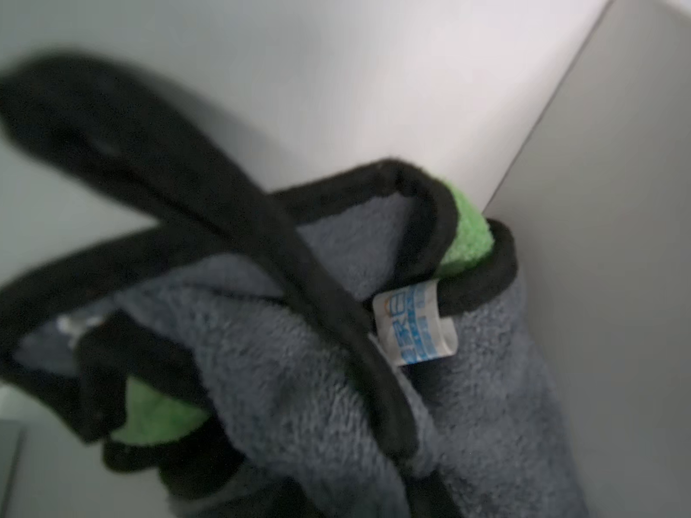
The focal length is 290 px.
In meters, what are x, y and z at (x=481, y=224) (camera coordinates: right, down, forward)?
(0.040, -0.009, 0.083)

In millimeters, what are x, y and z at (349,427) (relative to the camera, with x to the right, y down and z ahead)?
(1, 36, 66)

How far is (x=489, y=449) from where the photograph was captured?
0.090m

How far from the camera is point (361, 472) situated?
2.49 inches

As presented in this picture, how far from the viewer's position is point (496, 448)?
0.299ft

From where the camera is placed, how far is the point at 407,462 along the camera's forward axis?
65 millimetres

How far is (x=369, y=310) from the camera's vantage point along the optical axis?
9.1 cm

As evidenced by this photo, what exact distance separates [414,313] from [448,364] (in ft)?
0.066

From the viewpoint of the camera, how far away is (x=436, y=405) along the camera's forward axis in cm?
9.0

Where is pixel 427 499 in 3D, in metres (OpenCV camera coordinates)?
(0.017, 0.047, 0.060)

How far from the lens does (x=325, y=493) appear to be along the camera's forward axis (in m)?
0.062

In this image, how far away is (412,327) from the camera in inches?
3.25

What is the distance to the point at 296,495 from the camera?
0.202 feet
